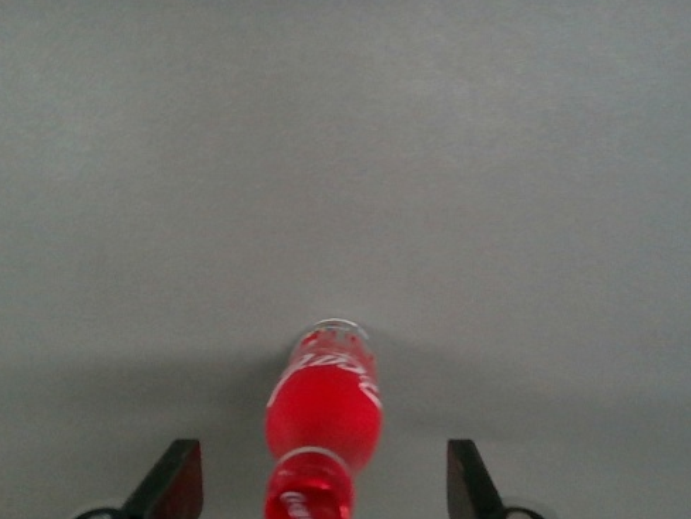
By my estimate, pixel <134, 318> is 34.5 cm from the camera.
From the lens, pixel <667, 30> is about 32.7 cm away.
The distance from the camera to pixel <16, 246> is 34.3 cm.
distance from pixel <667, 30> to pixel <134, 318> is roughly 37.3 cm
The camera sees pixel <166, 316> at a depth of 34.5 cm.
In this image, the depth of pixel <287, 144> is roughly 33.5 cm.
Taking depth into account, pixel <16, 246> and pixel <409, 3> are 28.6 cm apart.
